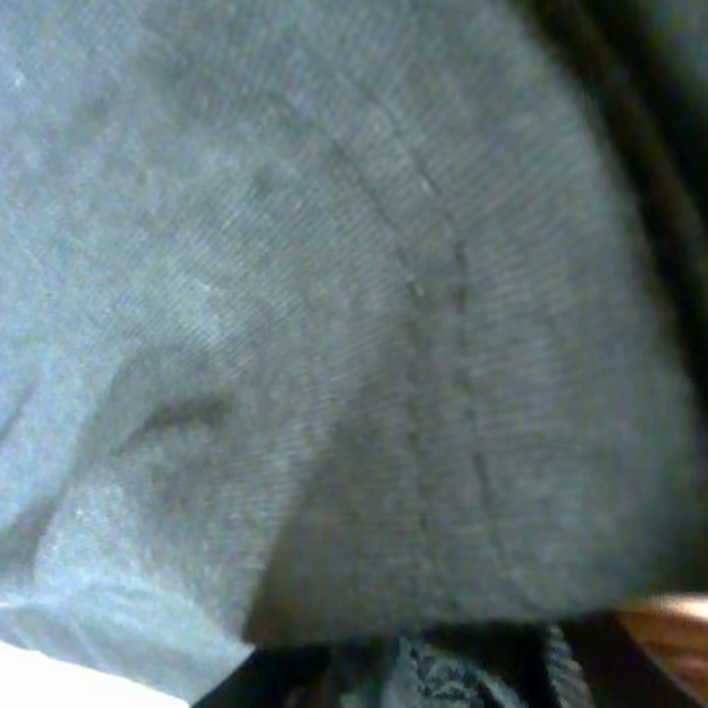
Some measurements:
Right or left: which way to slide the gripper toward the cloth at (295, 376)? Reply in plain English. To grasp the cloth at (295, 376), the jaws have to slide left.
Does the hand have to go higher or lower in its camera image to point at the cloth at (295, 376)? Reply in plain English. In the camera picture, the jaws need to travel toward the cloth at (295, 376) by going up.
